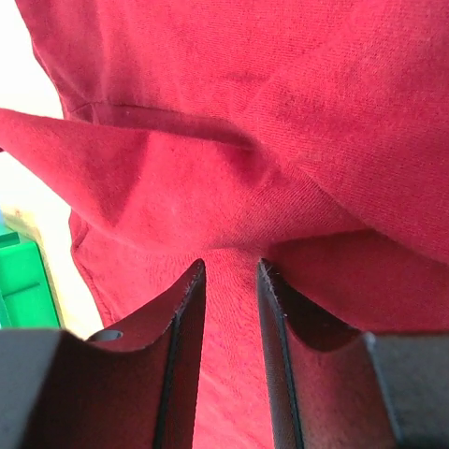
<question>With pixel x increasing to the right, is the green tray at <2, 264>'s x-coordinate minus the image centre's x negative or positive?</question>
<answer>negative</answer>
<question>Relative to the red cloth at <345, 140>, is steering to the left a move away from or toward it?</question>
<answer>away from</answer>
